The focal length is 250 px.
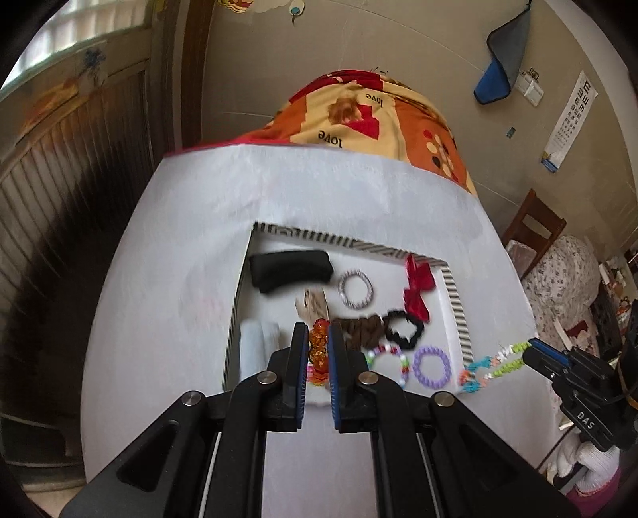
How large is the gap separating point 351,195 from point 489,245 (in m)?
0.390

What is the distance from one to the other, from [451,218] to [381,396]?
50.0cm

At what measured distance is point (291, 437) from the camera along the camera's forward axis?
0.710 feet

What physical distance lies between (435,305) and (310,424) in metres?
0.272

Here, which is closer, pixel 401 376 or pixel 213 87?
pixel 401 376

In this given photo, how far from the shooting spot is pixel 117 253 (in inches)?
10.46

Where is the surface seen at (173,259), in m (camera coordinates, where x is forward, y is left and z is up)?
(0.295, 0.199, 0.011)

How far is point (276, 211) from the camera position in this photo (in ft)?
1.201

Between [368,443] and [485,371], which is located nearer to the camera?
[368,443]

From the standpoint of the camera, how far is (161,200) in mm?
331

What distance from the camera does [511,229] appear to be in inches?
31.61

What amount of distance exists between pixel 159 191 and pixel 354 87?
0.513 m

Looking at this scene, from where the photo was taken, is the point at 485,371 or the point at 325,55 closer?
the point at 485,371

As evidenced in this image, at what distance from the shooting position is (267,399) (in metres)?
0.075

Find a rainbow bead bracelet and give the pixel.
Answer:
(404, 364)

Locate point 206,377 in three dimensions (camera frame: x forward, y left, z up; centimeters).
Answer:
(22.9, 12.3, -12.1)

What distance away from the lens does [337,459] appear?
0.212 meters

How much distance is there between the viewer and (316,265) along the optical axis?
0.310m

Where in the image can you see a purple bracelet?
(432, 367)
